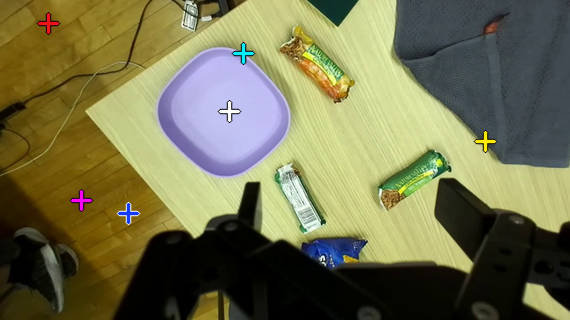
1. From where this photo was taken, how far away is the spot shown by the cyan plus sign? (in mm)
495
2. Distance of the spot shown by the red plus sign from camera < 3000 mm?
yes
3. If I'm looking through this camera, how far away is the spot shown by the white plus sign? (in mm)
525
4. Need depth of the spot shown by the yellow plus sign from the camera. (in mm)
541
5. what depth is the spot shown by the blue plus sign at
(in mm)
1403
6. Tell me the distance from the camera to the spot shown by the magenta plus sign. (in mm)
1377
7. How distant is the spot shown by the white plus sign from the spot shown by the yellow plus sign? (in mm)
425
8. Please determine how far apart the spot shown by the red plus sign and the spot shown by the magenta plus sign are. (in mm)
696
